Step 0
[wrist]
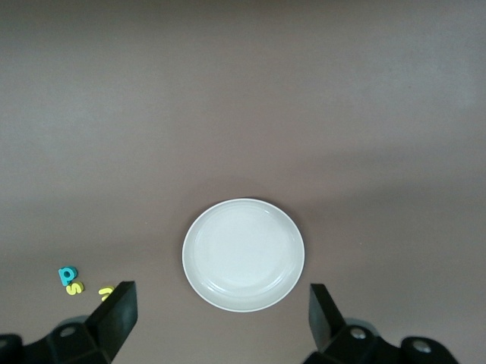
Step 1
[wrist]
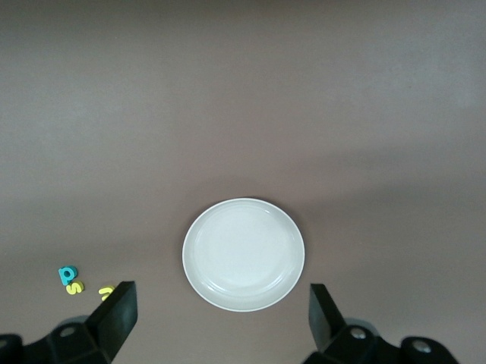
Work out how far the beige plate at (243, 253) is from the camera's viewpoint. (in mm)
Roughly 499 mm.
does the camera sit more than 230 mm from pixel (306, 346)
yep
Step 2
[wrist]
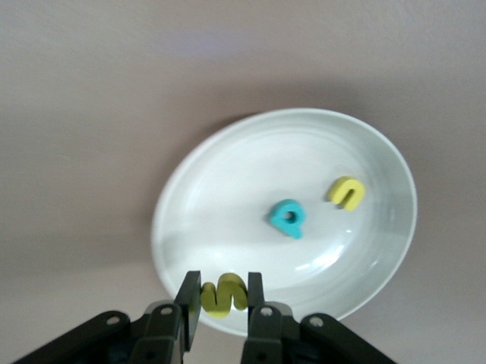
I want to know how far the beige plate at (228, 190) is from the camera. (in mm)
Somewhere near 224 mm.
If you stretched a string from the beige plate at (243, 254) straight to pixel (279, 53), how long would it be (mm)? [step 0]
My estimate is 328 mm.
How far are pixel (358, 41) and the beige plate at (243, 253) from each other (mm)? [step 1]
Roughly 383 mm in a straight line.
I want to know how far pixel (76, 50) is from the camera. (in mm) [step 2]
Looks like 179 mm.
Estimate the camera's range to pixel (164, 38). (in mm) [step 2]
I'd estimate 183 mm.
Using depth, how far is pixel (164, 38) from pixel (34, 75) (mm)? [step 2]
roughly 84 mm
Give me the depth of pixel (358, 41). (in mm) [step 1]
Its depth is about 444 mm.
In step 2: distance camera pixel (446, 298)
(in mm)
I'd say 303 mm.
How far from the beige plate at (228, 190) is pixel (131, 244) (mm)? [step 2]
Around 91 mm, point to point.
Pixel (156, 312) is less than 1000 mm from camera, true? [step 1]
yep
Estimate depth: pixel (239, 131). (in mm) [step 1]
It's 464 mm away.
